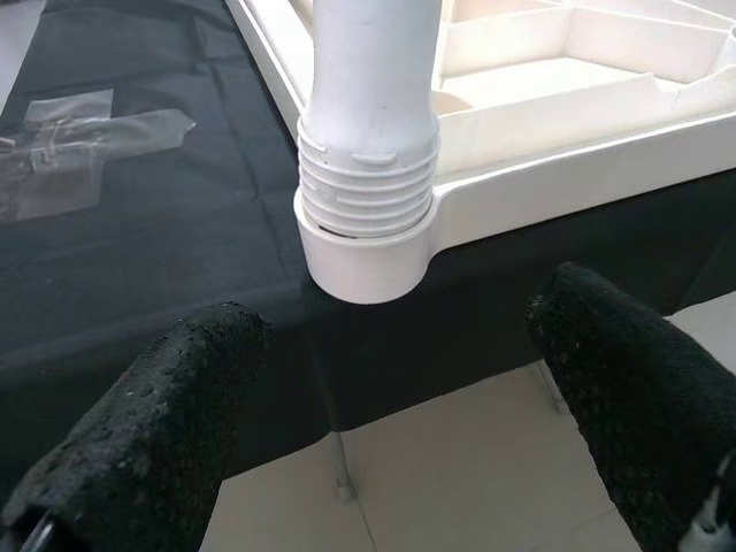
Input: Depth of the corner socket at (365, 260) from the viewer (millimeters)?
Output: 172
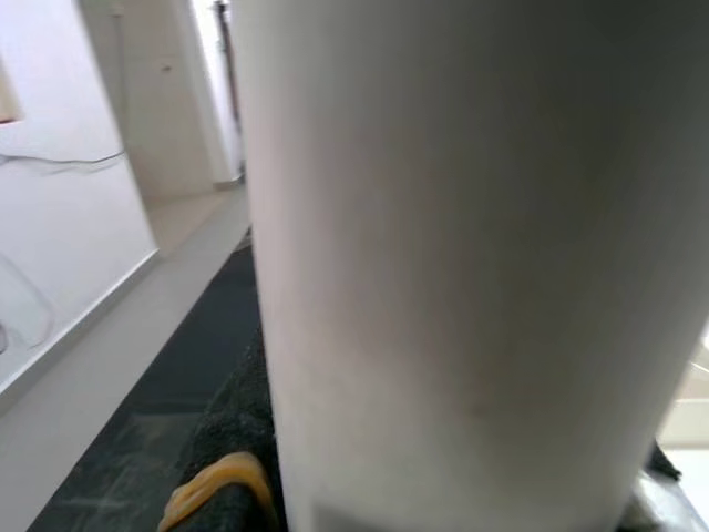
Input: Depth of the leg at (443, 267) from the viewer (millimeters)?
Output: 43
